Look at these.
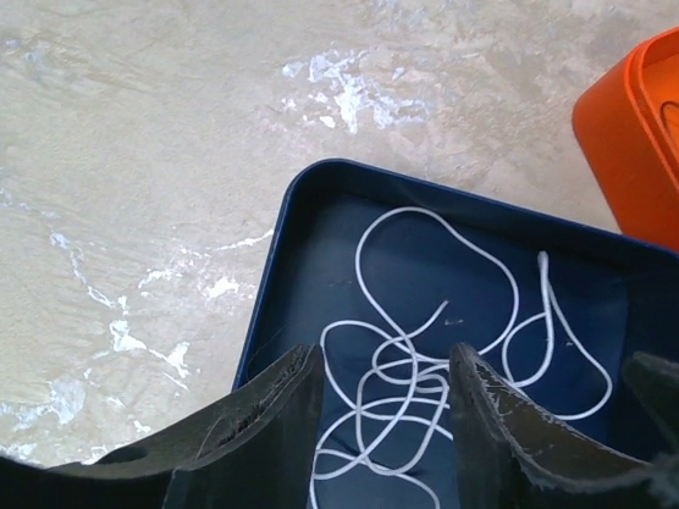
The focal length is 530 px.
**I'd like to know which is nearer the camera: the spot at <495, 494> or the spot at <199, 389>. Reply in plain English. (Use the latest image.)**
The spot at <495, 494> is in front.

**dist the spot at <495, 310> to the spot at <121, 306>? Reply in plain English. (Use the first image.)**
About 17.9 centimetres.

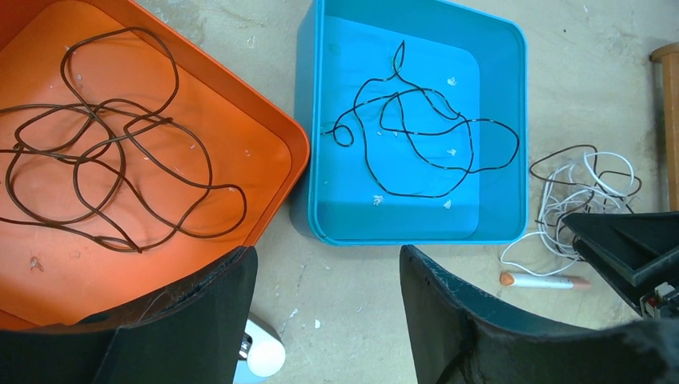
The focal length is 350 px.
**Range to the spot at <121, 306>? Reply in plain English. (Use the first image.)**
The spot at <121, 306> sits about 25.8 centimetres away.

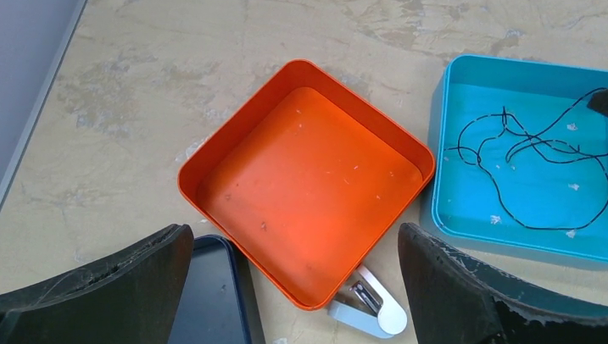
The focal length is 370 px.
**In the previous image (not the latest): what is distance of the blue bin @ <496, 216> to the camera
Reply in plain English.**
Estimated at 31.0 centimetres.

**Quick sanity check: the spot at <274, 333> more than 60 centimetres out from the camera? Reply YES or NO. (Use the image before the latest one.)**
NO.

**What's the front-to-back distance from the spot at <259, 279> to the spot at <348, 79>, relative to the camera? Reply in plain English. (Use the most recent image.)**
6.0 centimetres, approximately.

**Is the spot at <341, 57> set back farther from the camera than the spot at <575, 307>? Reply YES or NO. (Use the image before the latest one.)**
NO.

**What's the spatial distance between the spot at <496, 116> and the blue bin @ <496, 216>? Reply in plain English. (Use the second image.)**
My estimate is 9.2 centimetres.

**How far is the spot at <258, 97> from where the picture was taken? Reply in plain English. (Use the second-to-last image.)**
Somewhere near 20.5 centimetres.

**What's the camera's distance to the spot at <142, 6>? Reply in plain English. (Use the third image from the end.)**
I'd say 27.9 centimetres.

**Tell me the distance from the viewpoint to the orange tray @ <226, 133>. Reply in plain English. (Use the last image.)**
The camera is 36.9 centimetres from the orange tray @ <226, 133>.

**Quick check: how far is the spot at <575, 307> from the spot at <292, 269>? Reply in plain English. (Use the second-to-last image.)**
Roughly 32.7 centimetres in a straight line.

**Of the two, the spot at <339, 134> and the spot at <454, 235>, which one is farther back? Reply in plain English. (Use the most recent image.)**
The spot at <339, 134> is farther.

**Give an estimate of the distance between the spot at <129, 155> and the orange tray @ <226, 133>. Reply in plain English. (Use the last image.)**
Looks like 13.5 centimetres.

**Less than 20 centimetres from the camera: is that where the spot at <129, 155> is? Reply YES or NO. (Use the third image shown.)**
NO.

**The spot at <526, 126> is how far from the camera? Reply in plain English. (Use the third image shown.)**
It's 38.8 centimetres away.

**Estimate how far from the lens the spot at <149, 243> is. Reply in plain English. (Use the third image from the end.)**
That's 26.2 centimetres.

